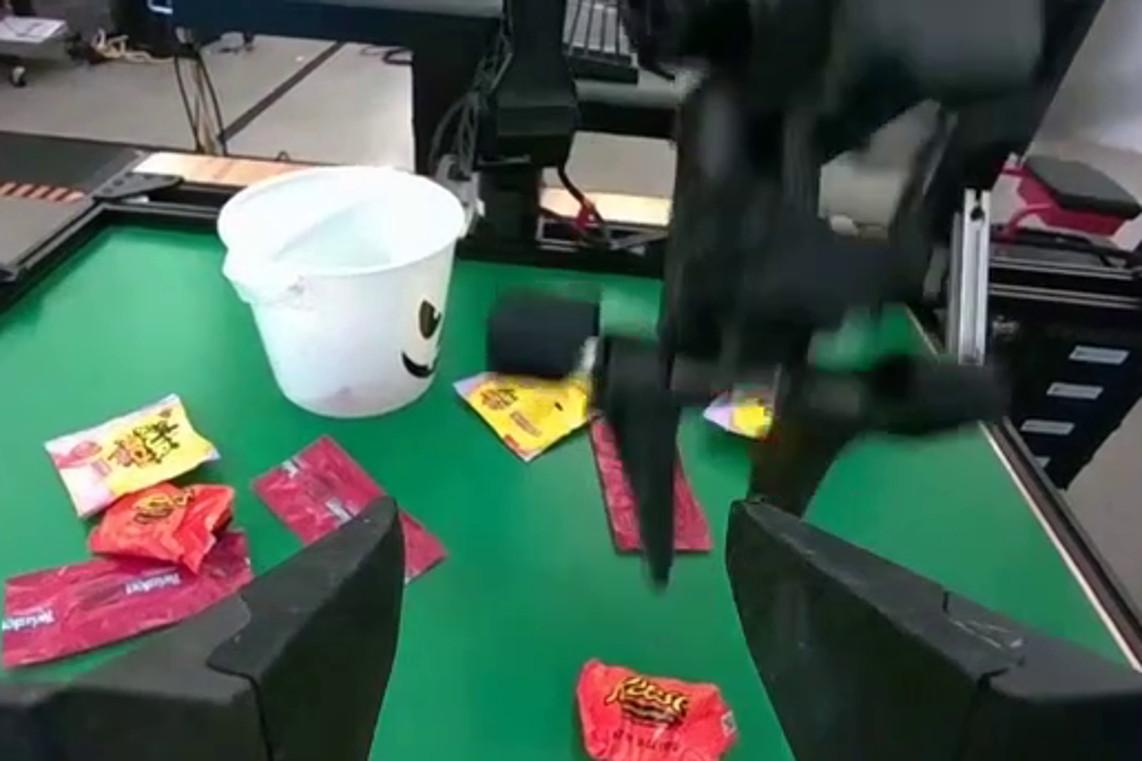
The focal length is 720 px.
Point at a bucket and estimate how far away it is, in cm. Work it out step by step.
Position in the image: (337, 233)
Edges: (341, 167), (341, 417)
Size in the image = 417 − 167 = 250 px
Real size ≈ 17.1 cm
Depth = focal length × real size / size in the image = 720 × 17.1 / 250 = 49.2 cm
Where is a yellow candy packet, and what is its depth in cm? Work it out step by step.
Position in the image: (534, 410)
Edges: (482, 416), (588, 421)
Size in the image = √((588 − 482)² + (421 − 416)²) = 106 px
Real size ≈ 6.9 cm
Depth = focal length × real size / size in the image = 720 × 6.9 / 106 = 46.9 cm
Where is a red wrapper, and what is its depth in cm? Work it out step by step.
Position in the image: (658, 720)
Edges: (580, 716), (729, 747)
Size in the image = √((729 − 580)² + (747 − 716)²) = 152 px
Real size ≈ 6.2 cm
Depth = focal length × real size / size in the image = 720 × 6.2 / 152 = 29.4 cm
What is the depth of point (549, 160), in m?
0.585
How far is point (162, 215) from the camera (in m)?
0.642
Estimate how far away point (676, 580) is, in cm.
37.8
